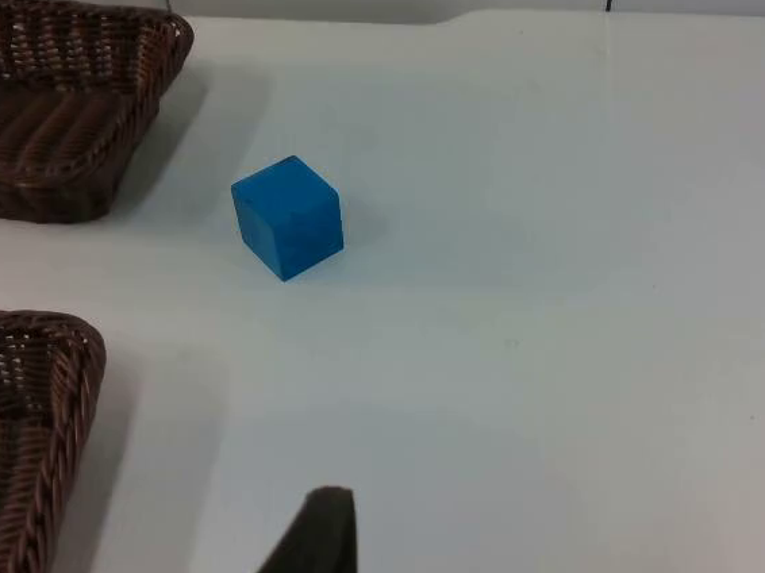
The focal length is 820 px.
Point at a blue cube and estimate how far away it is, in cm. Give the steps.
Position in the image: (289, 218)
Edges: (266, 169), (314, 264)
Apparent size = √((314 - 266)² + (264 - 169)²) = 106 px
Physical size ≈ 6.7 cm
Distance = focal length · physical size / apparent size = 820 · 6.7 / 106 = 51.8 cm
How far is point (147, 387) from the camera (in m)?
0.475
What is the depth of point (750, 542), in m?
0.402
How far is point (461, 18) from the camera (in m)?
0.721
